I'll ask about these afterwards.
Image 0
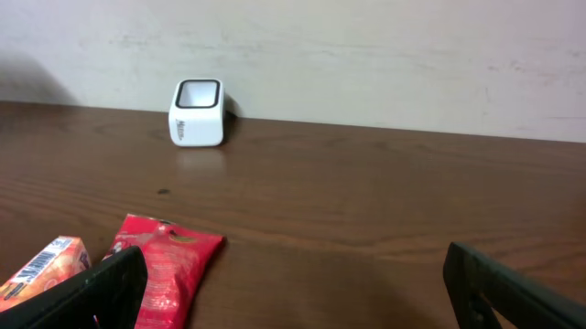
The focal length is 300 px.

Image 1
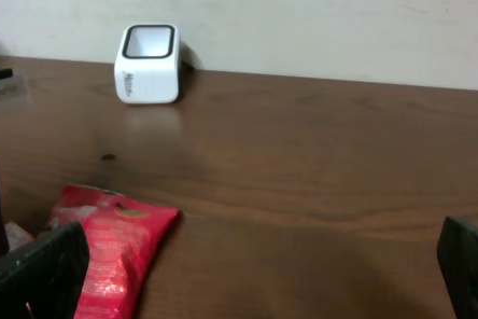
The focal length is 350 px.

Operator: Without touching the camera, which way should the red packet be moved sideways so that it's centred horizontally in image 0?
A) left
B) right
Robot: B
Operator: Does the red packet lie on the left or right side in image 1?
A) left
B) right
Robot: A
